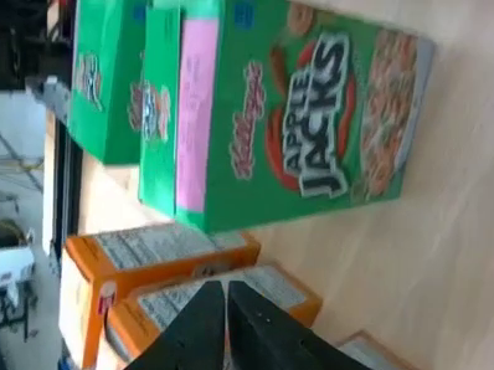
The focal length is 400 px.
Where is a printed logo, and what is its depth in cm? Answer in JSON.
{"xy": [243, 118], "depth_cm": 12.1}
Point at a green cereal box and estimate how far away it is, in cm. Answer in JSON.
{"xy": [286, 82], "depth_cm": 12.3}
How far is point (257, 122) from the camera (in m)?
0.125
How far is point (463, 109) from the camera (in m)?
0.165
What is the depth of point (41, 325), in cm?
433.0
